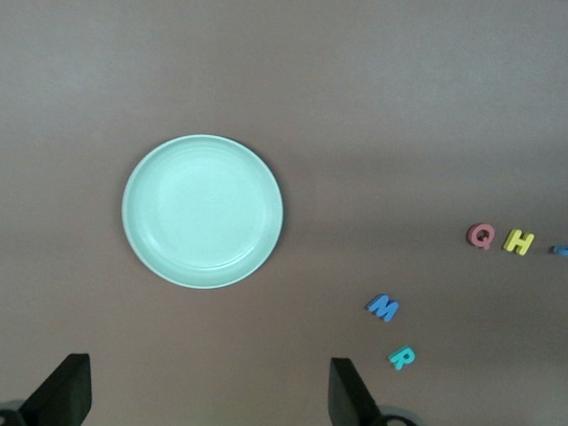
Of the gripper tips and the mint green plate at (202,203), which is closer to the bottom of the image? The gripper tips are nearer the bottom of the image than the mint green plate at (202,203).
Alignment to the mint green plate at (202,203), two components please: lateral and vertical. 35 mm left and 57 mm up should do it.
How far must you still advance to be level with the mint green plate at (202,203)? That'd be 370 mm.
